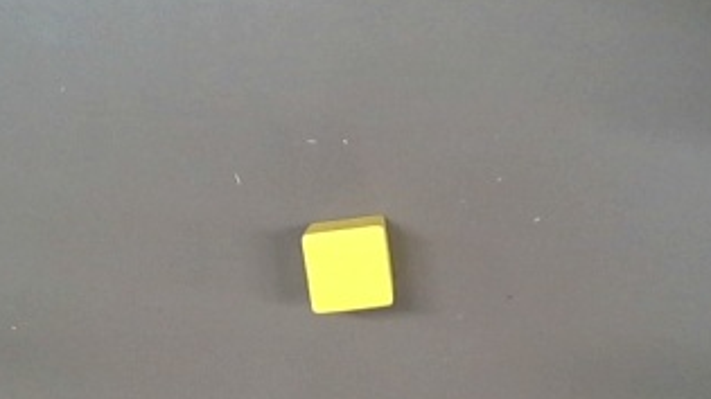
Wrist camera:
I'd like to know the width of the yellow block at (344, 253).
~0.049 metres.
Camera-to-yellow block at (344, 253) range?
~0.523 metres.
